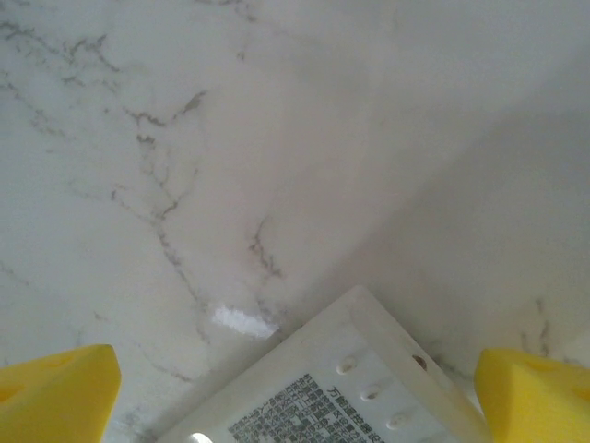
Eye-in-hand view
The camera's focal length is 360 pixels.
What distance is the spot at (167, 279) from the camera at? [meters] That's 0.127 m.
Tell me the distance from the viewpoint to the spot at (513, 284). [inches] Close to 3.6 in.
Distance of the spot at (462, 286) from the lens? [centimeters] Depth: 9.6 cm.
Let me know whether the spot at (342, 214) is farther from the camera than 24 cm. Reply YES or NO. NO
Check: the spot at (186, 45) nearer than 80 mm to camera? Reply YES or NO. NO
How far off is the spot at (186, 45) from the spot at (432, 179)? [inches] roughly 3.1 in
